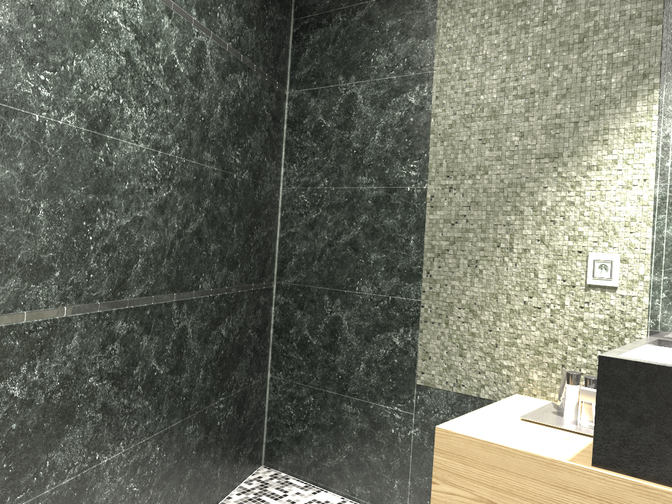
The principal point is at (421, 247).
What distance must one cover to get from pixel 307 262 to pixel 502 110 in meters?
1.38

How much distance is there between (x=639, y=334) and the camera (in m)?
2.19

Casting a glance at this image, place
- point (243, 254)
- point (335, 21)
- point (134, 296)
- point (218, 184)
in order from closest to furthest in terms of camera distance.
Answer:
point (134, 296) < point (218, 184) < point (243, 254) < point (335, 21)

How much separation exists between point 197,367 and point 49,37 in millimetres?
1458

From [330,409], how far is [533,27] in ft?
7.04

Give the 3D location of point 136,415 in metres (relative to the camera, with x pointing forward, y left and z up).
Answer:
(2.13, 1.06, -0.62)

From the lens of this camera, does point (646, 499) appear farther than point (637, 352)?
No

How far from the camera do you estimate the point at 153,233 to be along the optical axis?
216 cm

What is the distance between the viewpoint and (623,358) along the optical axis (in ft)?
5.34

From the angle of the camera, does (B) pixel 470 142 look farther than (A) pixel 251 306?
No

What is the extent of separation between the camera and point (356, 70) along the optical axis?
3.06 metres

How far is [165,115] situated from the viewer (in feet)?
7.16

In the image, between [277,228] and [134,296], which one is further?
[277,228]

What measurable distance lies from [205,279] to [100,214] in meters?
0.74

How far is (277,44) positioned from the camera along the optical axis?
10.4 ft

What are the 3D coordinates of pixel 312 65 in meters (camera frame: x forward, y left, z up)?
(3.25, 0.62, 1.03)

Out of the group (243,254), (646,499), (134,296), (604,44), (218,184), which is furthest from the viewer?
(243,254)

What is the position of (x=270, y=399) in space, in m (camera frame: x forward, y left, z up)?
(3.34, 0.88, -0.88)

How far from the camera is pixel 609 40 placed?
2.30 meters

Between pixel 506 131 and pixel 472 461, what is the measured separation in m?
1.41

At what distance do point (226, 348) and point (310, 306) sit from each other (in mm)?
539

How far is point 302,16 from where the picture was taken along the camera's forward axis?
332 centimetres

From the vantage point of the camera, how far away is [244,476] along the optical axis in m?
3.11
